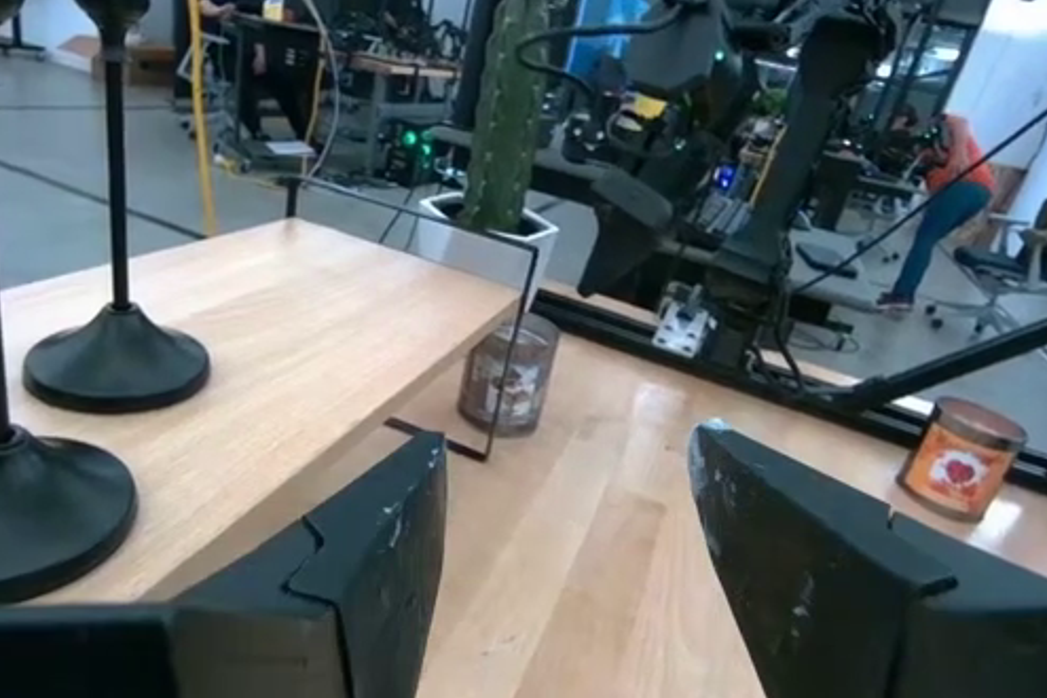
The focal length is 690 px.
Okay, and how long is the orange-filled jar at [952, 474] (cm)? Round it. 11 cm
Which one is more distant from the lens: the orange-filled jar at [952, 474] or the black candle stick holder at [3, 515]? the orange-filled jar
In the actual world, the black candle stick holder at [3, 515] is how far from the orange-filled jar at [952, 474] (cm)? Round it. 70 cm
